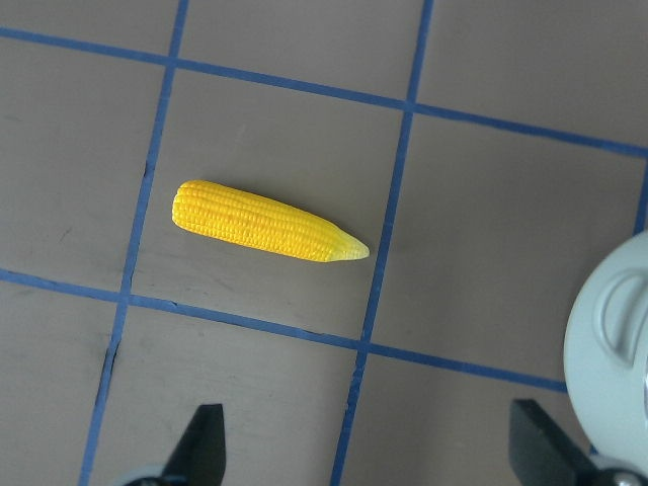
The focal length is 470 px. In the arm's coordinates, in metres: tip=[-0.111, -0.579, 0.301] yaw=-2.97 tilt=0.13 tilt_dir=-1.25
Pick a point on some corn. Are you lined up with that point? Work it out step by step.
Corn: pixel (213, 210)
Where the gripper would land: (345, 309)
Gap right in the picture ≈ -0.116 m
Gap up in the picture ≈ 0.094 m
Picture right, in the arm's axes = (cos(yaw), sin(yaw)) = (cos(-2.97), sin(-2.97)) = (-0.985, -0.171)
Picture up, in the arm's axes = (-sin(yaw), cos(yaw)) = (0.171, -0.985)
Move = gap right × picture right + gap up × picture up = -0.116 × (-0.985, -0.171) + 0.094 × (0.171, -0.985) = (0.130, -0.073) m
Goal = tip + move = (-0.111, -0.579) + (0.130, -0.073) = (0.019, -0.652) m
Distance to move = √(0.130² + (-0.073)²) = 0.149 m
Lined up (within 0.02 m)? 0.149 ≥ 0.02, so no
